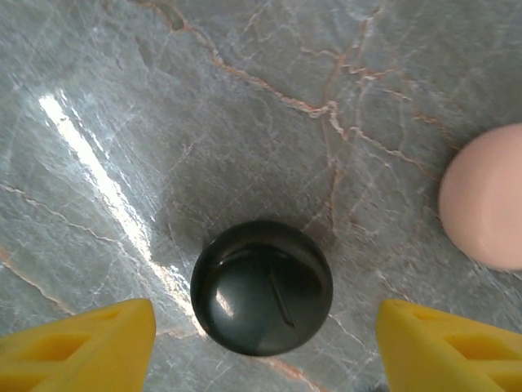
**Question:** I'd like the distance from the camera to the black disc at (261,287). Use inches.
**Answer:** about 4.2 inches

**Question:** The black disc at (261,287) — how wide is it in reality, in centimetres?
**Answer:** about 4.8 centimetres

